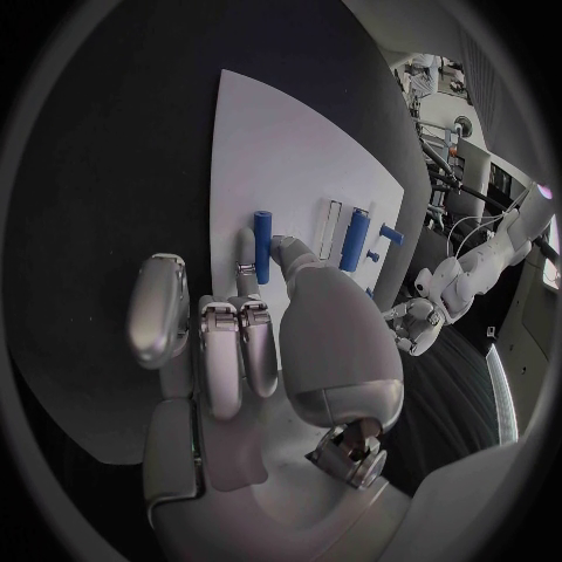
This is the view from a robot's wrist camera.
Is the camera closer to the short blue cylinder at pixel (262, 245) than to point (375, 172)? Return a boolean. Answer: True
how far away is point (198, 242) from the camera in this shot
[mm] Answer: The z-distance from the camera to point (198, 242) is 113 millimeters.
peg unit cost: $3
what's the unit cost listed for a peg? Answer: The listed peg unit cost is $3.
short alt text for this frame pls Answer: Wrist view of robot hand over pegs on a white board
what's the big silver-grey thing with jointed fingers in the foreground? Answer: a robot hand
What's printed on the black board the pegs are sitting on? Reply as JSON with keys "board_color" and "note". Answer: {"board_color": "white", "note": "The board under the pegs is white, not black, and no printed text can be made out on it."}
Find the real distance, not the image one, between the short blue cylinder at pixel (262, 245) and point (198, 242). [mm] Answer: Straight-line distance, the short blue cylinder at pixel (262, 245) to point (198, 242): 51 millimeters.
